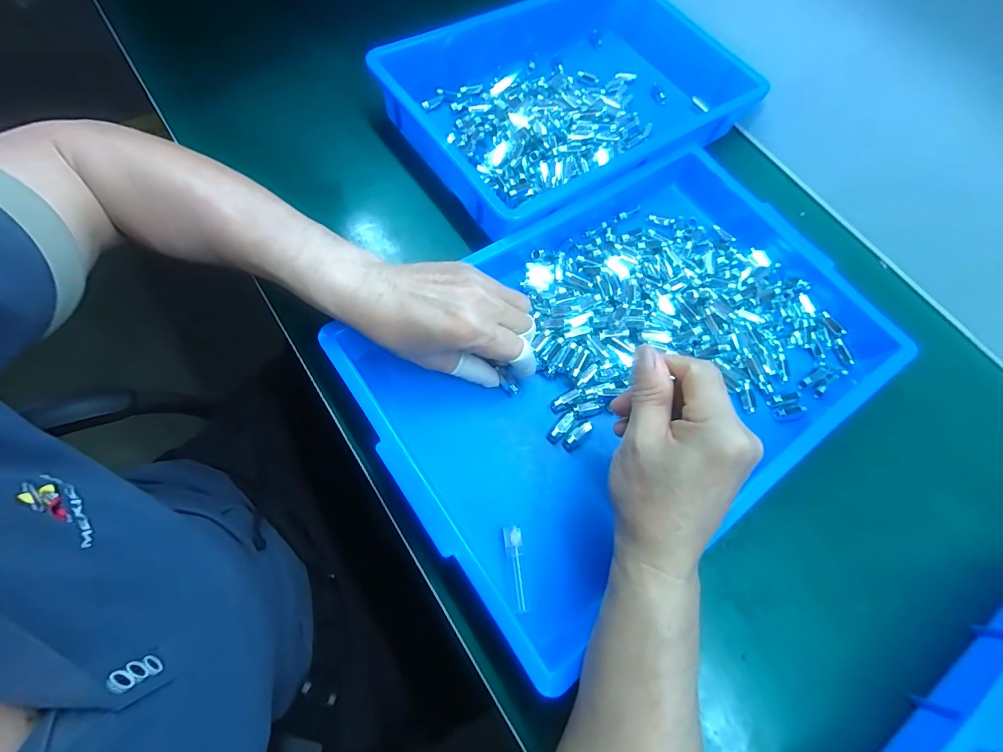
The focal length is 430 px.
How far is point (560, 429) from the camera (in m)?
0.345
